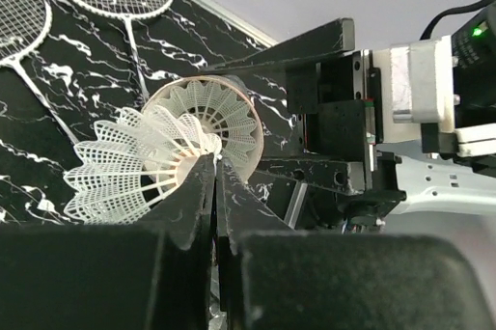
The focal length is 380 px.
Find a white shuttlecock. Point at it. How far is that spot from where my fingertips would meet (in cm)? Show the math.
Where the fingertips would meet: at (214, 166), depth ≈ 14.9 cm
White shuttlecock: at (219, 101), depth ≈ 22.1 cm
Forward = object depth − fingertip depth = 22.1 − 14.9 = 7.2 cm
Right of the fingertips ≈ 0.2 cm
Down from the fingertips ≈ -2.8 cm
Straight-line distance = √(forward² + right² + down²) = √(7.2² + 0.2² + (-2.8)²) = 7.7 cm
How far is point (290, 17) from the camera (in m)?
0.725
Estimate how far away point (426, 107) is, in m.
0.186
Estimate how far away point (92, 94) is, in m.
0.529
